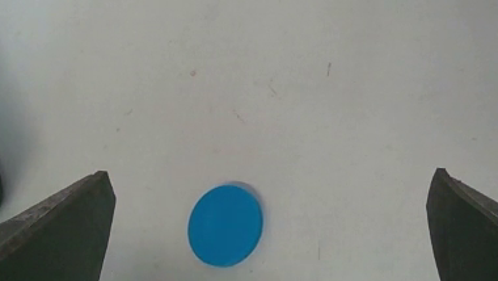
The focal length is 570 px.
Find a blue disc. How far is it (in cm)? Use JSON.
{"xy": [224, 222], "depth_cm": 34.9}
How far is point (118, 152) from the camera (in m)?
0.41
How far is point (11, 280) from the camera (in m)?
0.09
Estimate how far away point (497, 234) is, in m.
0.10
